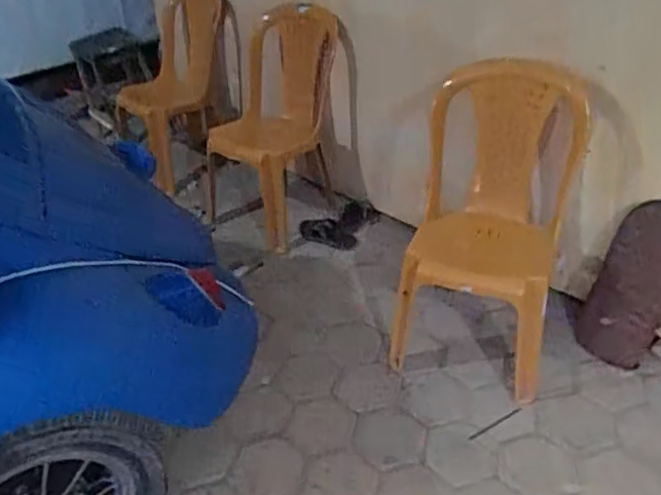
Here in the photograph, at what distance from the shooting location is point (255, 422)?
6.050 ft

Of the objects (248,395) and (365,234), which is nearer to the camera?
(248,395)

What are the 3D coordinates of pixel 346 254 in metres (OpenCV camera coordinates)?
(0.065, 0.026, 2.459)

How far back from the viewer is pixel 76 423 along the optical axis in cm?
117.7

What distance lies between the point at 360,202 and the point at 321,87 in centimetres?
59.1

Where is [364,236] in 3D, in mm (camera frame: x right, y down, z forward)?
(137, -44, 2525)

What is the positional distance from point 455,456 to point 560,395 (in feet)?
1.181

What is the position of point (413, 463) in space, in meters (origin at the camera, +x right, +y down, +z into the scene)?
(0.225, 0.584, 1.687)

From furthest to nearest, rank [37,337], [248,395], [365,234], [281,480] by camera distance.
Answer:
[365,234] → [248,395] → [281,480] → [37,337]

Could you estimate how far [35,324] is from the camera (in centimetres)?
120.3

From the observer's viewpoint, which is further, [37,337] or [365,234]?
[365,234]

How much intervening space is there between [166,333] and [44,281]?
266mm

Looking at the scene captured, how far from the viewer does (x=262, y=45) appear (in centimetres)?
264.1

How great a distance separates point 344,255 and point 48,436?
145.9cm

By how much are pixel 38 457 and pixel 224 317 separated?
0.525 m

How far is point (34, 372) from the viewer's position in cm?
115.7

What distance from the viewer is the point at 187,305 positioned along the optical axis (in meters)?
1.425

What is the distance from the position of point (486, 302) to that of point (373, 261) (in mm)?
561

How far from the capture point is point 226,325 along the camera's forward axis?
1.560m

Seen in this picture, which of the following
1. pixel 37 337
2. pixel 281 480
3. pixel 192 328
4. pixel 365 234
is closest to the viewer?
pixel 37 337

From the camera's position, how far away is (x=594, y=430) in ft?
5.498

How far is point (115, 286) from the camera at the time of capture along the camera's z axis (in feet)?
4.399
